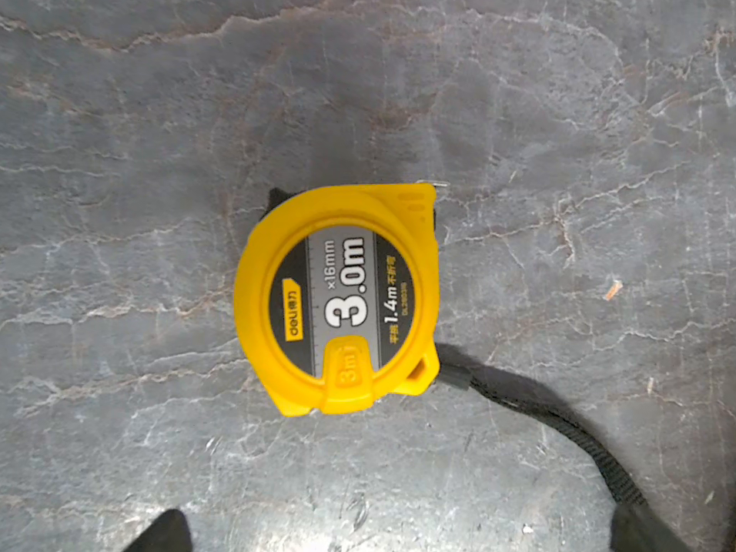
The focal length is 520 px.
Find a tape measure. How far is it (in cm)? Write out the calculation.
Location: (340, 269)
Endpoints: (332, 187), (341, 412)
Apparent size = sqrt((341 - 332)^2 + (412 - 187)^2) = 225 px
True size ≈ 5.8 cm
Depth = focal length * true size / apparent size = 520 * 5.8 / 225 = 13.4 cm
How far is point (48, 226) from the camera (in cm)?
15.3
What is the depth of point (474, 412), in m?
0.184
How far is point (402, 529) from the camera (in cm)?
18.1
